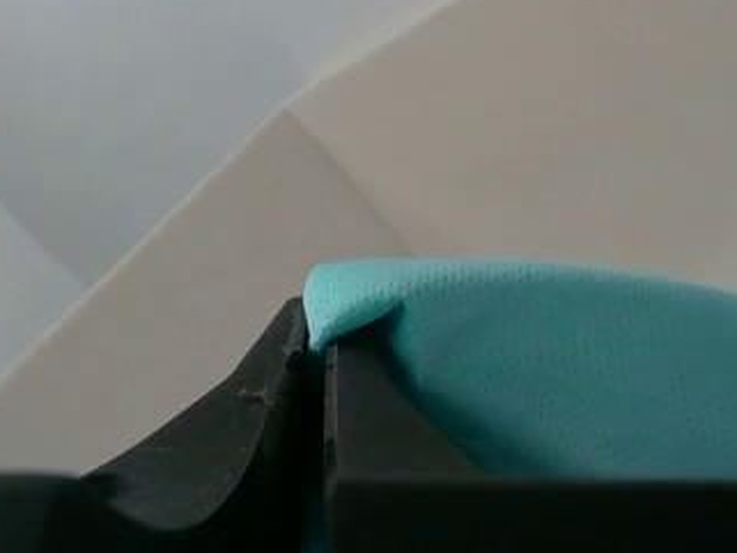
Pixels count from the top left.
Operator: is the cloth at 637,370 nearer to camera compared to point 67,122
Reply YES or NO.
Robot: YES
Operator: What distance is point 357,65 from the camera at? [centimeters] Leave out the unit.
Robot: 85.3
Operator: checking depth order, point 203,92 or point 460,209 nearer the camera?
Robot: point 460,209
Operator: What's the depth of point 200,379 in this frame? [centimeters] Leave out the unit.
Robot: 90.5
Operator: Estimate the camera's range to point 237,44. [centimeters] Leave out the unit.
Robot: 99.7
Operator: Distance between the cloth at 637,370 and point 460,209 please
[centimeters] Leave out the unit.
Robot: 79.5
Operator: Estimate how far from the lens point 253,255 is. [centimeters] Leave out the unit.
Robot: 94.7
